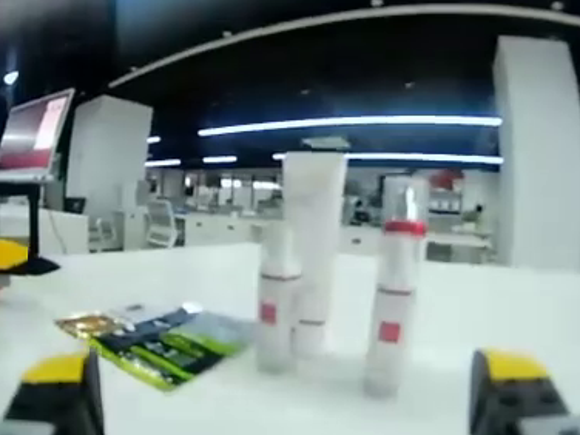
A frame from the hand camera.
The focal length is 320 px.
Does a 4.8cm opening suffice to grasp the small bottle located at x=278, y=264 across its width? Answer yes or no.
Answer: yes
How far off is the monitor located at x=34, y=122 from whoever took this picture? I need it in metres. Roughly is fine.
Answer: 0.70
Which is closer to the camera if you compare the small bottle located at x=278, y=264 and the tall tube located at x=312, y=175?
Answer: small bottle
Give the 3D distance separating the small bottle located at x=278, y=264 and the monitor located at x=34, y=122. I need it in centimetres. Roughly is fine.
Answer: 91
